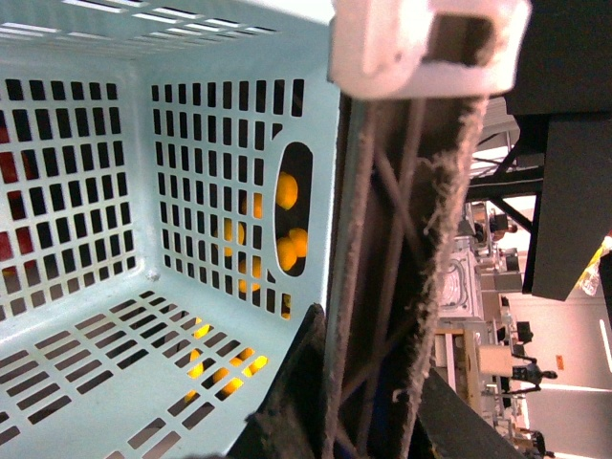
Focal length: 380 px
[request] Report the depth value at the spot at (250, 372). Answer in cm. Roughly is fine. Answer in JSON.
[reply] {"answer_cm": 29}
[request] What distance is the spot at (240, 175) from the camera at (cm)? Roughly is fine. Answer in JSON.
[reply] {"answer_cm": 29}
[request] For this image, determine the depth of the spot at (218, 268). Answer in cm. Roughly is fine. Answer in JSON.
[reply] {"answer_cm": 34}
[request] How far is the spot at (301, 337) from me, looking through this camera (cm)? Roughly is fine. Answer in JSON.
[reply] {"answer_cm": 9}
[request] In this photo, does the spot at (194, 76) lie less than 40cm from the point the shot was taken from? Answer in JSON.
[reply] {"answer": true}
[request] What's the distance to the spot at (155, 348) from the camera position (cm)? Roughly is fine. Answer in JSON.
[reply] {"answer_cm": 30}
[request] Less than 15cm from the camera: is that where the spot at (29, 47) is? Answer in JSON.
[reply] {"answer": false}
